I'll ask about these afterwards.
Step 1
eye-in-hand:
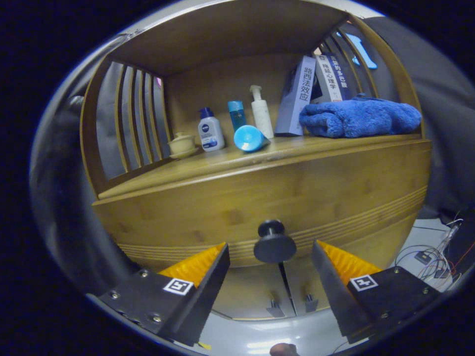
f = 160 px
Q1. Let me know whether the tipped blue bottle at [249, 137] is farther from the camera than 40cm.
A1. No.

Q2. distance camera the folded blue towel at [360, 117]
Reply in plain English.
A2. I'd estimate 13.4cm.

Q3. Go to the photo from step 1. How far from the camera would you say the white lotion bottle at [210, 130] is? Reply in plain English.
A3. It's roughly 40.9cm from the lens.

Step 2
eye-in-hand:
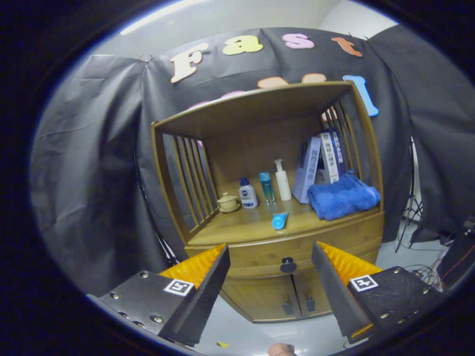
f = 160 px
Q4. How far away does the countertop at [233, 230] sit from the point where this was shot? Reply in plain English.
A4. 44.6cm, roughly.

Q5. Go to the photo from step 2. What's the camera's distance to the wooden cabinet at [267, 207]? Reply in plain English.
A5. Maybe 58.0cm.

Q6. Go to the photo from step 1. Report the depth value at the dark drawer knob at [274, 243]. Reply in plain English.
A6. Somewhere near 12.7cm.

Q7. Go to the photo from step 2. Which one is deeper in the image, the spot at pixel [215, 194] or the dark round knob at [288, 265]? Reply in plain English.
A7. The spot at pixel [215, 194] is further.

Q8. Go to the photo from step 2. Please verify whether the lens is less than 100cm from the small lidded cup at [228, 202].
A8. Yes.

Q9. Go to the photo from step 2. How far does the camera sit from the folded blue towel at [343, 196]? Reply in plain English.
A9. The camera is 32.2cm from the folded blue towel at [343, 196].

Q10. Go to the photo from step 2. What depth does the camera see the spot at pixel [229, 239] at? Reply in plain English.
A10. Maybe 39.2cm.

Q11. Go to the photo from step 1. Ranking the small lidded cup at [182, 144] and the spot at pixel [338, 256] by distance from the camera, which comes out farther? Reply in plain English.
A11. The more distant is the small lidded cup at [182, 144].

